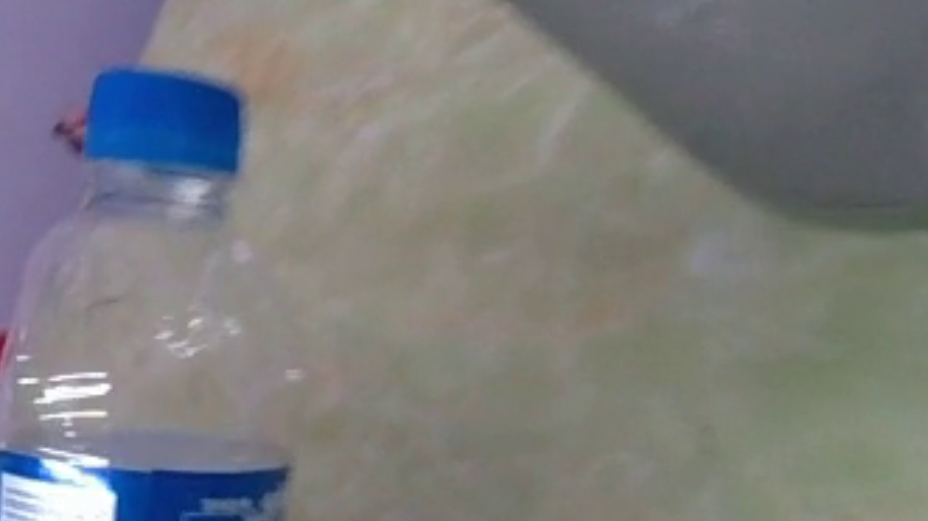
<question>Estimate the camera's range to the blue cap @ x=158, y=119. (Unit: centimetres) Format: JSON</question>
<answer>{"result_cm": 20.2}</answer>
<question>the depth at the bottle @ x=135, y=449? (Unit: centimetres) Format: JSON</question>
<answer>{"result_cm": 19.6}</answer>
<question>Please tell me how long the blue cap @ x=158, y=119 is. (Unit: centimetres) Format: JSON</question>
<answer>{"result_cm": 2.8}</answer>
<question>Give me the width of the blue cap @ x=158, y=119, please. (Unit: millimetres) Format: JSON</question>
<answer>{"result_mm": 17}</answer>
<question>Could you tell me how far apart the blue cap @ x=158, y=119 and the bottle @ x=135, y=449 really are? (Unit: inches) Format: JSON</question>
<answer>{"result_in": 2.4}</answer>
